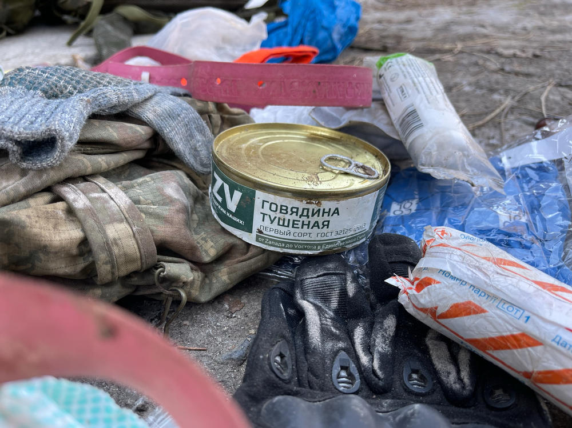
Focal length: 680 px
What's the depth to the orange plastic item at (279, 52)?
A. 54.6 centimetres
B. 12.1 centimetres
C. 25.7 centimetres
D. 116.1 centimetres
A.
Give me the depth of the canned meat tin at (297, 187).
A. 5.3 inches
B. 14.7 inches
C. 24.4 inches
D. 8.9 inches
B.
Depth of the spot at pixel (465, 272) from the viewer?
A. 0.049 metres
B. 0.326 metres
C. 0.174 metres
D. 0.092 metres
B.
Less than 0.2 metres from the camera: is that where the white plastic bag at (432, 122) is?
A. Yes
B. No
B.
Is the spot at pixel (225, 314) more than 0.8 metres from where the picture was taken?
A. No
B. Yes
A.
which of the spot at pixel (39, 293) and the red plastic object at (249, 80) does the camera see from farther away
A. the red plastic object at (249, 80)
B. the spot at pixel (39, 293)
A.
